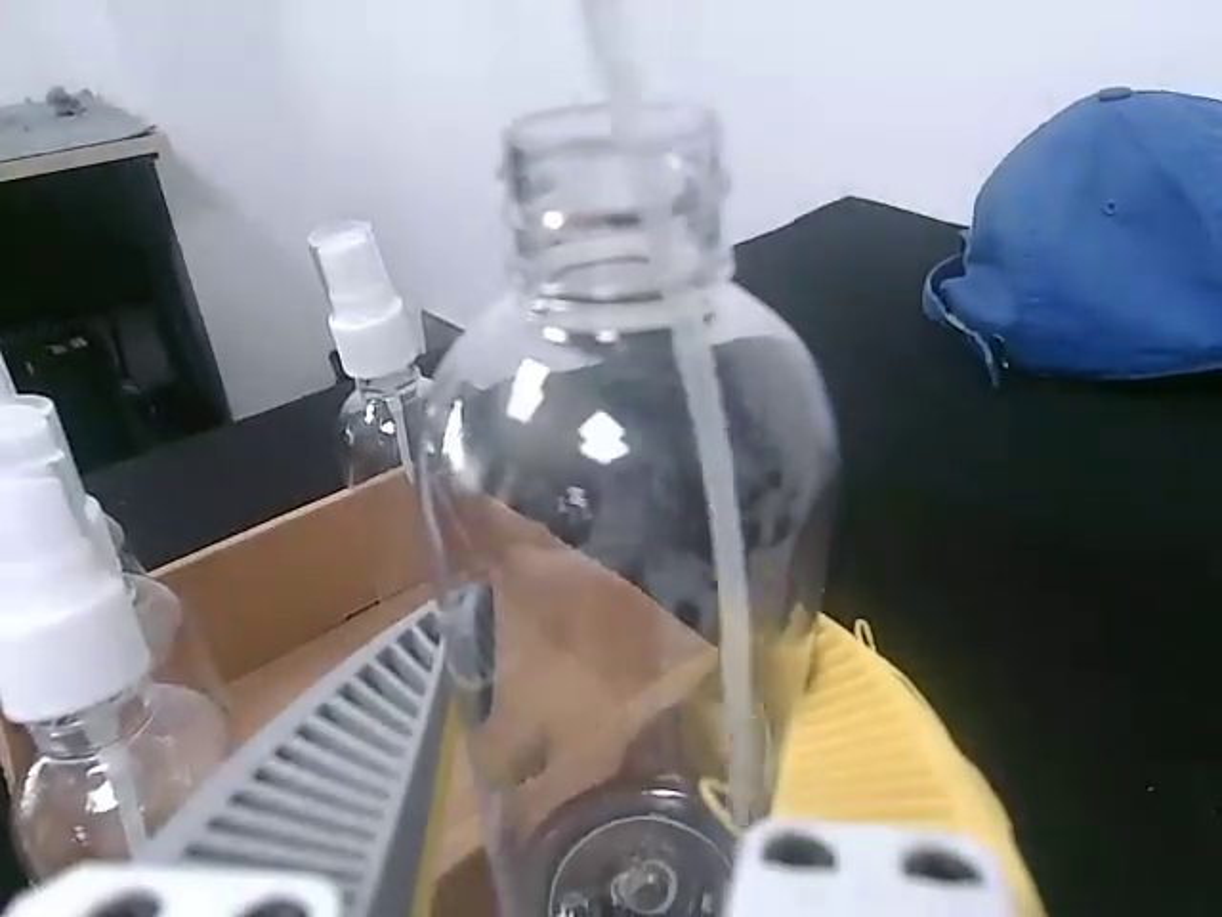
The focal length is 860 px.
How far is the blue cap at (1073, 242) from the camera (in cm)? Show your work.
True size ≈ 15.1 cm
Edges: (1073, 104), (1073, 375)
Apparent size = 375 − 104 = 271 px
Distance from the camera = focal length × true size / apparent size = 860 × 15.1 / 271 = 47.9 cm
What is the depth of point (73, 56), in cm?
153.6
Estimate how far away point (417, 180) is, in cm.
121.1
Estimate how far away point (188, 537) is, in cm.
40.6
